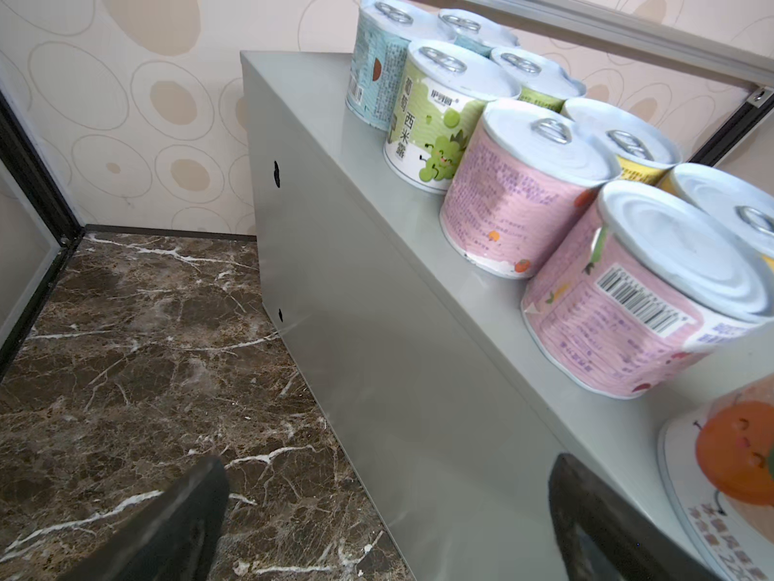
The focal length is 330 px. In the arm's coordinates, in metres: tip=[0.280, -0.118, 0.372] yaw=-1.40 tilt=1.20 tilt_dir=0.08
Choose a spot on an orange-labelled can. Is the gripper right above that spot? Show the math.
Orange-labelled can: pixel (754, 453)
Going straight down, the gripper lands at: (306, 570)
Offset right in the picture ≈ 0.121 m
Offset up in the picture ≈ 0.009 m
Picture right, in the arm's axes = (cos(yaw), sin(yaw)) = (cos(-1.40), sin(-1.40)) = (0.170, -0.985)
Picture up, in the arm's axes = (-sin(yaw), cos(yaw)) = (0.985, 0.170)
Move = offset right × picture right + offset up × picture up = 0.121 × (0.170, -0.985) + 0.009 × (0.985, 0.170) = (0.029, -0.118) m
New position = tip + move = (0.280, -0.118) + (0.029, -0.118) = (0.309, -0.236) m
Distance to move = √(0.029² + (-0.118)²) = 0.122 m
Lined up (within 0.02 m)? 0.122 ≥ 0.02, so no
